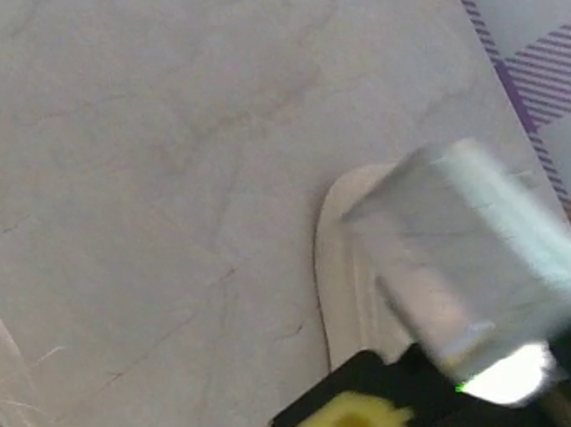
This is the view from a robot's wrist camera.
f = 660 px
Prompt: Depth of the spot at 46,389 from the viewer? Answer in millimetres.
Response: It's roughly 254 millimeters from the lens.

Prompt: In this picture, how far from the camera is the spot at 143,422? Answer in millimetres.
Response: Around 281 millimeters.

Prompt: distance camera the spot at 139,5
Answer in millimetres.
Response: 386 millimeters.

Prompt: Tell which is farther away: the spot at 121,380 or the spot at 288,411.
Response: Looks like the spot at 121,380.

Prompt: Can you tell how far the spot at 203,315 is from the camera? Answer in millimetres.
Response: 330 millimeters, roughly.

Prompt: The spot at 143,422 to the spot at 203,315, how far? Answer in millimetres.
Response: Somewhere around 67 millimeters.

